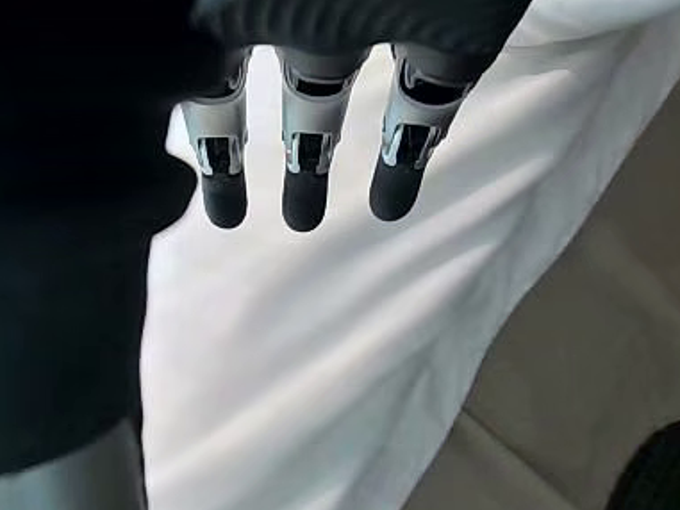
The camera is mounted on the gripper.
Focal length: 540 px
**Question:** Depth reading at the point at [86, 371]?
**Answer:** About 5.8 centimeters.

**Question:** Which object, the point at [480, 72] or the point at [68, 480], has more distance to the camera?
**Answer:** The point at [480, 72].

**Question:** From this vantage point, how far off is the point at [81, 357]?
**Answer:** About 5.7 centimeters.

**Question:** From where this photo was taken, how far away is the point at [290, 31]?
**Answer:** About 7.1 centimeters.

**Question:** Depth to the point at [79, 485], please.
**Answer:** About 5.8 centimeters.

